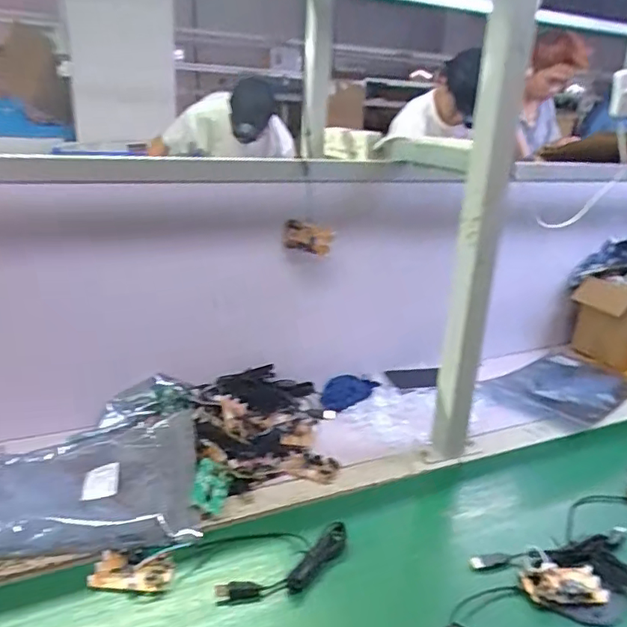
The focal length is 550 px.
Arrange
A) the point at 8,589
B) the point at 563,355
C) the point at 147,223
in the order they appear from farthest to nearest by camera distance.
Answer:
the point at 563,355 > the point at 147,223 > the point at 8,589

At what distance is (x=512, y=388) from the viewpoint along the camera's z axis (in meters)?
1.066

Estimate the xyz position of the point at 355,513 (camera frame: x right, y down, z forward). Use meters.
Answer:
(0.052, 0.251, 0.688)

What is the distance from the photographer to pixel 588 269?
4.105ft

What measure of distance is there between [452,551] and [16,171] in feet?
2.464

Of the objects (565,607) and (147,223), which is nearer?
(565,607)

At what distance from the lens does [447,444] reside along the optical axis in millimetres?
824

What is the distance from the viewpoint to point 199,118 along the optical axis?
2.672 meters

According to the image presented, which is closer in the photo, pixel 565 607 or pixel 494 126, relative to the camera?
pixel 565 607

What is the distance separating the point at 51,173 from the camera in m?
0.754

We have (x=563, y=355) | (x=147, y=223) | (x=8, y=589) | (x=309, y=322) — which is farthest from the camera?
(x=563, y=355)

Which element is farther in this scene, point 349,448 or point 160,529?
point 349,448

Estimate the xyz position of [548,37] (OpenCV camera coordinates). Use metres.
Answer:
(1.035, -1.219, 2.419)

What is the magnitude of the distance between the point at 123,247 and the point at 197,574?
1.489 ft

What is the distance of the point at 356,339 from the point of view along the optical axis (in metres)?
1.038

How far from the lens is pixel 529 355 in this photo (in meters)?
1.265

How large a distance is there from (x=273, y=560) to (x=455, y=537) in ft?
0.743

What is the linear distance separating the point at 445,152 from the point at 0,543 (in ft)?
2.828

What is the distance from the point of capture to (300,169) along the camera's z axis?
0.897 meters

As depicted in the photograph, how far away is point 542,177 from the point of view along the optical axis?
1.142m

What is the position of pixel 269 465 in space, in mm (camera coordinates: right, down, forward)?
(-60, 209, 756)

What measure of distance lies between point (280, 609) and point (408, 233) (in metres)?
0.604

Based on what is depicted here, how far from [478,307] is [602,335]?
63.9cm
